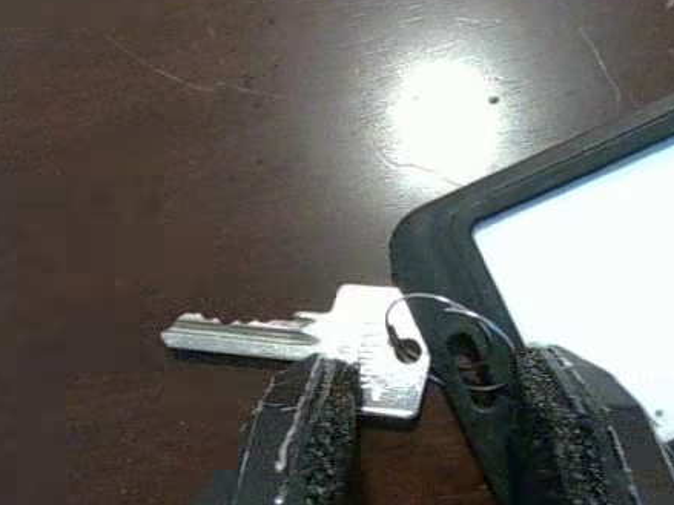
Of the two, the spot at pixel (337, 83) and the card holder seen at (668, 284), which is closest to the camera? The card holder seen at (668, 284)
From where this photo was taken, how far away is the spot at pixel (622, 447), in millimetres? 72 millimetres
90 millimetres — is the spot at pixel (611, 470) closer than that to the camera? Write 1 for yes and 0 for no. 1
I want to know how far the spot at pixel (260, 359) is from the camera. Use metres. 0.119 metres
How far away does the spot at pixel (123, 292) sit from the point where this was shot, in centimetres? 12.9 centimetres
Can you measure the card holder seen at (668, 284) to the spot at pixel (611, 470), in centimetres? 5.0 centimetres
